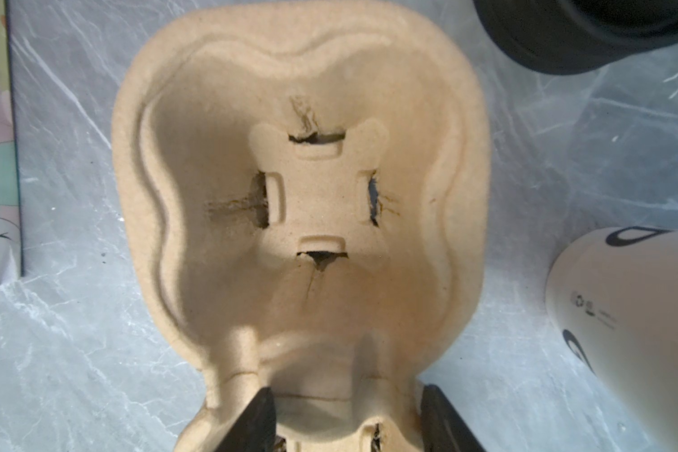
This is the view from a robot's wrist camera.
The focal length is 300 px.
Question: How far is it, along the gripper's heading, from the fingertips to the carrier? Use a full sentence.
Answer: The fingertips would draw even with the carrier after a forward move of 0.033 m.

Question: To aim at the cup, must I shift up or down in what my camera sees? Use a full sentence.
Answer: To line up on the cup, the camera view shows the gripper should go up.

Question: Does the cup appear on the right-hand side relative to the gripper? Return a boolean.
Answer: True

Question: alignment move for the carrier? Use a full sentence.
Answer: Lining up the fingers on the carrier means moving them 0.012 m to the left and 0.083 m up.

